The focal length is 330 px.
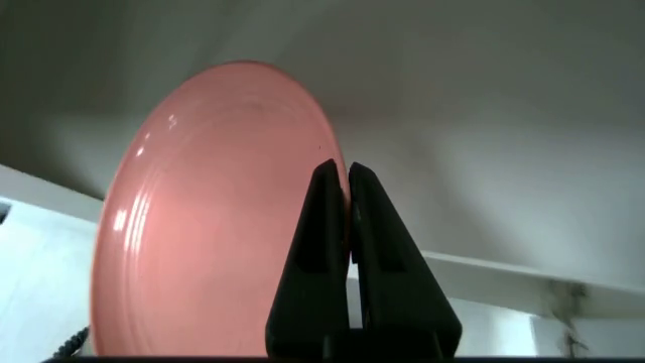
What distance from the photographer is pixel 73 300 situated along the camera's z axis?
74.7cm

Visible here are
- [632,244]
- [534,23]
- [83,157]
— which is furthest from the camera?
[83,157]

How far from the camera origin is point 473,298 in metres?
0.40

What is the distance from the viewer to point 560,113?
17.6 centimetres

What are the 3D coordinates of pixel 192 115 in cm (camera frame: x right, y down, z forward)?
(-6.9, -3.6, 17.5)

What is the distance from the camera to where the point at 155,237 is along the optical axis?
0.601ft

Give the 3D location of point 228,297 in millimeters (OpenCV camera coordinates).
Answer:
(-44, 55, 156)

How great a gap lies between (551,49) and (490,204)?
0.10m

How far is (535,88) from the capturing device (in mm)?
184

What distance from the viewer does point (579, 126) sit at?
0.560 ft

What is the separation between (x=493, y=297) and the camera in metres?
0.39

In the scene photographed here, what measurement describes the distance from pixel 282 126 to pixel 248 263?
0.217 feet

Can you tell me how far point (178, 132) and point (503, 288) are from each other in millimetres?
394

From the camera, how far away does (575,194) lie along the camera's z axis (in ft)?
0.53

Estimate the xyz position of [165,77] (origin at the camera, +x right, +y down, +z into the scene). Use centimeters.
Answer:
(-13.5, -9.2, 28.4)

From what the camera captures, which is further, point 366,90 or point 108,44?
point 108,44

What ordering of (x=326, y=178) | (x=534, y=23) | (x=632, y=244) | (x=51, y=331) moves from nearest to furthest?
(x=326, y=178), (x=632, y=244), (x=534, y=23), (x=51, y=331)

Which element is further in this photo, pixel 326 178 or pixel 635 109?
pixel 635 109

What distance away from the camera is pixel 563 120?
0.571 ft

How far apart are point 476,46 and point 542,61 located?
3.8 cm

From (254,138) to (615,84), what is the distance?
190 mm

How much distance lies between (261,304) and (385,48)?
0.18 meters
